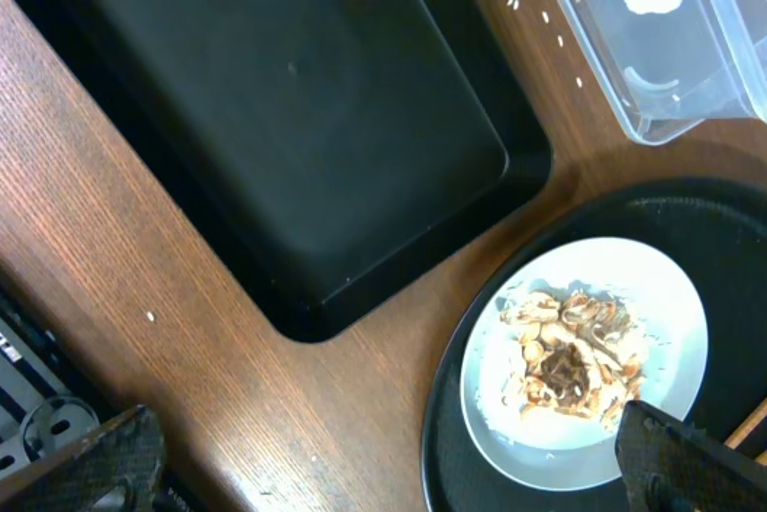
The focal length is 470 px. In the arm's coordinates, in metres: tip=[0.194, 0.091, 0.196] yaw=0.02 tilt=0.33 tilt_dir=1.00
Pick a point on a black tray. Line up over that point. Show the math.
Black tray: at (759, 260)
Spot straight below the gripper: (331, 254)
Offset right in the picture ≈ 0.323 m
Offset up in the picture ≈ -0.012 m
Picture right, in the arm's axes = (cos(yaw), sin(yaw)) = (cos(0.02), sin(0.02)) = (1.000, 0.020)
Picture up, in the arm's axes = (-sin(yaw), cos(yaw)) = (-0.020, 1.000)
Move = offset right × picture right + offset up × picture up = 0.323 × (1.000, 0.020) + (-0.012) × (-0.020, 1.000) = (0.323, -0.006) m
New position = tip + move = (0.194, 0.091) + (0.323, -0.006) = (0.517, 0.085) m
Distance to move = √(0.323² + (-0.006)²) = 0.323 m
Lined up to begin with (within 0.02 m)? 0.323 ≥ 0.02, so no
